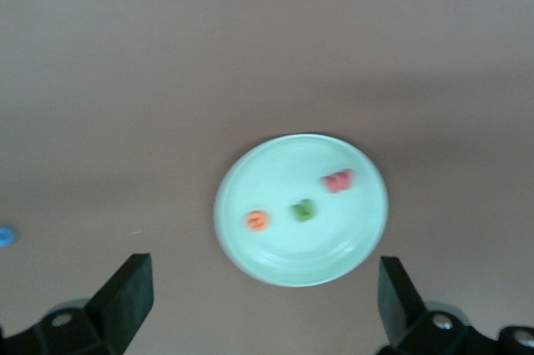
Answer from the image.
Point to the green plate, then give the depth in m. (302, 264), 0.49 m
